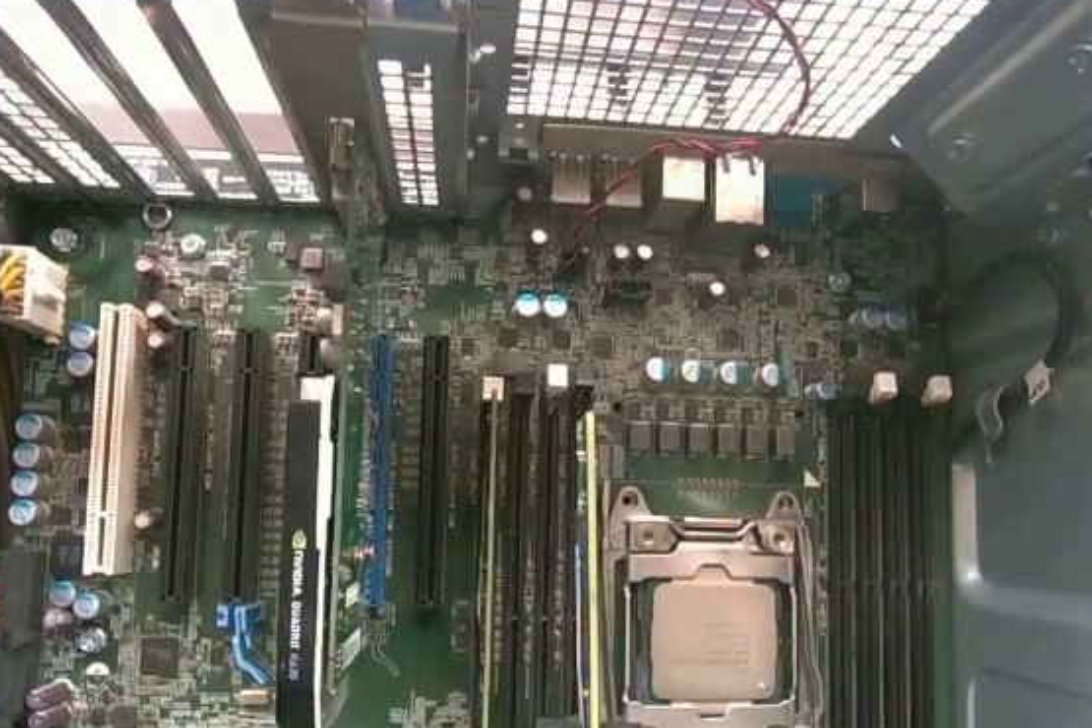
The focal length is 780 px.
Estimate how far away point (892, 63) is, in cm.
20.6
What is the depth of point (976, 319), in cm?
27.3
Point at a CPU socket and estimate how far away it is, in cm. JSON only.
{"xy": [711, 605], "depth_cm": 26.4}
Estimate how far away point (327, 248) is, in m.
0.267
